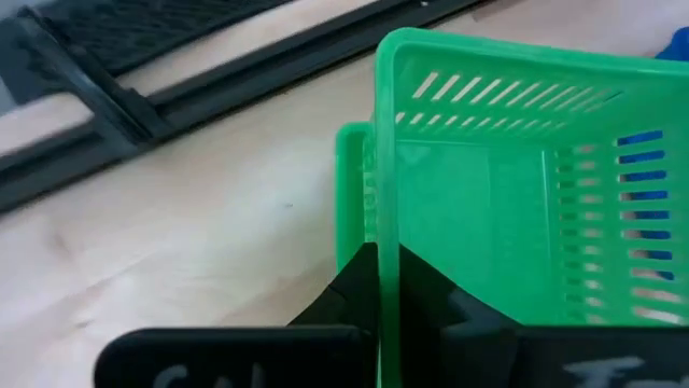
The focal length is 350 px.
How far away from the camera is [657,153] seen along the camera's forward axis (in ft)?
0.458

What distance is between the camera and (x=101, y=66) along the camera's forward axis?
0.528ft

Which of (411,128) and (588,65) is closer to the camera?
(588,65)

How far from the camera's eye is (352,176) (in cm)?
17.1

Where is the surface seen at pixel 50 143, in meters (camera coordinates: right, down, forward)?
(-0.139, -0.025, 0.161)

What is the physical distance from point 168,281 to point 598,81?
20.6cm

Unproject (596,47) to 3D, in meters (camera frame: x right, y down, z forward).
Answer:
(0.167, -0.100, 0.231)

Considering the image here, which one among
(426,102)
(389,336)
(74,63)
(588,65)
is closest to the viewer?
(389,336)

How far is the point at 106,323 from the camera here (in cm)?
17.5

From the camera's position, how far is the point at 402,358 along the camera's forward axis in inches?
3.13

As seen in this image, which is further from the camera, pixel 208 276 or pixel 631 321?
pixel 208 276

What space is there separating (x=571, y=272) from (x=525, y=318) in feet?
0.104

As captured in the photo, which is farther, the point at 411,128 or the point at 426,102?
the point at 411,128

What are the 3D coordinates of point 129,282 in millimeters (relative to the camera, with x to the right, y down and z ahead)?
(-112, 44, 178)

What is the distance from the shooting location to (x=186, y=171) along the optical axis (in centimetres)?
18.6

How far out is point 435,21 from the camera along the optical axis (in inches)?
8.36

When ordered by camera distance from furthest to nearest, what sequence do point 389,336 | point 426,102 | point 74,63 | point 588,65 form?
point 74,63 > point 426,102 > point 588,65 > point 389,336

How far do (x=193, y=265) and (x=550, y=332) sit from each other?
0.181 m

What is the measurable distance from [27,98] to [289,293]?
6.39 inches

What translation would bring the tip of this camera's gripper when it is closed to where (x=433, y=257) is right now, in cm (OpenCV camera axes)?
(2.9, 0.8, 5.1)

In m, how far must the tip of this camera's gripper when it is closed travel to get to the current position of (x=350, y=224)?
0.060

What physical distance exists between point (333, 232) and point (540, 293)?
0.110 metres

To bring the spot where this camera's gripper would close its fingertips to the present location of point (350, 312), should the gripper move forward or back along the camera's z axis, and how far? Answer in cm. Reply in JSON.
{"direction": "back", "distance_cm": 4.6}

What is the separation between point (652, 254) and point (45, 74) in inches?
11.27

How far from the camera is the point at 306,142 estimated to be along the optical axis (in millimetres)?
197

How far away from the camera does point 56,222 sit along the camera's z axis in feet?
0.574

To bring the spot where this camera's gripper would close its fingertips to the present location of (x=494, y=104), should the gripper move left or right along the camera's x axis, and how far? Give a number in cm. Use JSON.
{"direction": "right", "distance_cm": 4.6}
